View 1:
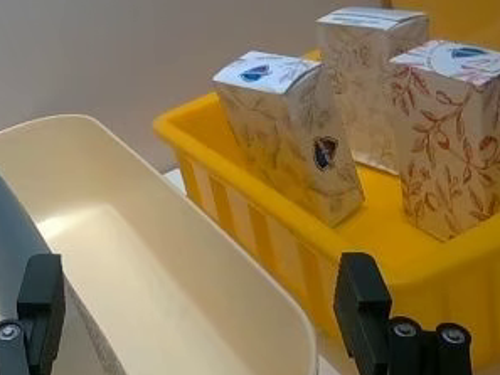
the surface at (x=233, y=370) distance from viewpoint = 315 mm.
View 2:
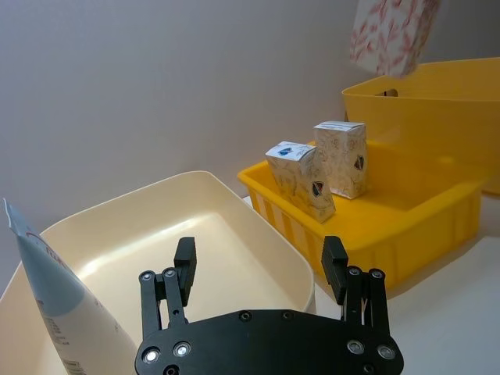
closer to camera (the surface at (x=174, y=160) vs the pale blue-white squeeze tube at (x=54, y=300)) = The pale blue-white squeeze tube at (x=54, y=300).
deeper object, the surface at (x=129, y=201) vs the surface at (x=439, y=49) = The surface at (x=439, y=49).
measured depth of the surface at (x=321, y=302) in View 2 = 285 mm.
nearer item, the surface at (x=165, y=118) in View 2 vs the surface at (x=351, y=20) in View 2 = The surface at (x=165, y=118) in View 2.
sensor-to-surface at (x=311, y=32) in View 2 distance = 488 mm.
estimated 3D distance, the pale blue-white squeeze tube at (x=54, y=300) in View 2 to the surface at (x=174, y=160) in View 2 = 303 mm.
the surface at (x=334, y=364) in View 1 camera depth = 313 mm.
